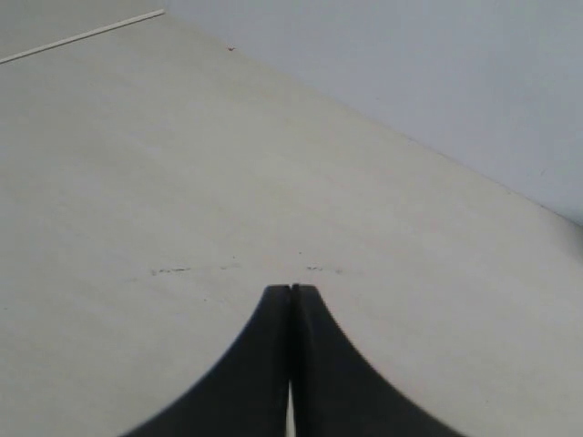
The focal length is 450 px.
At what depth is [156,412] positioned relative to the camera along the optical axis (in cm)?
24.6

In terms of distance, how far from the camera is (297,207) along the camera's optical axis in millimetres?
436

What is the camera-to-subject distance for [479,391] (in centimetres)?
34.4

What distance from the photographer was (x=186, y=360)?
10.82 inches

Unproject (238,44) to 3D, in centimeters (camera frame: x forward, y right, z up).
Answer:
(67.6, -7.7, 23.2)

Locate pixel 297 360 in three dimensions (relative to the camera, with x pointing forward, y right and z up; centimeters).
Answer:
(9.2, 0.2, -3.3)

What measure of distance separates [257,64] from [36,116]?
34.8cm

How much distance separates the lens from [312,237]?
1.344ft

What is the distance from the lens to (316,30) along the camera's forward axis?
627 millimetres

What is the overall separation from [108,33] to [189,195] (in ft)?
0.992

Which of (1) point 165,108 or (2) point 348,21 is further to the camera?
(2) point 348,21

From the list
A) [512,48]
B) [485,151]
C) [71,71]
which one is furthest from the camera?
[485,151]

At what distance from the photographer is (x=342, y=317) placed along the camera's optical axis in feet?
1.145

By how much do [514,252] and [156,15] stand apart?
22.82 inches

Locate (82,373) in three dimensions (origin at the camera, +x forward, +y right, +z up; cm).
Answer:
(24.8, -11.3, -9.6)

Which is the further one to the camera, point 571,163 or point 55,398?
point 571,163

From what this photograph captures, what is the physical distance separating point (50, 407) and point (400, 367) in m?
0.228

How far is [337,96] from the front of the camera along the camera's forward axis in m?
0.668

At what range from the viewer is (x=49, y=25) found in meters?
0.523

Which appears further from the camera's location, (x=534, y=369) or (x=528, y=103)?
(x=528, y=103)

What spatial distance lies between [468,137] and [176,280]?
0.484m

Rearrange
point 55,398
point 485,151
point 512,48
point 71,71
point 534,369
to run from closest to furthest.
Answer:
point 55,398 → point 534,369 → point 71,71 → point 512,48 → point 485,151

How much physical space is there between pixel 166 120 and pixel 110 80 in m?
0.081
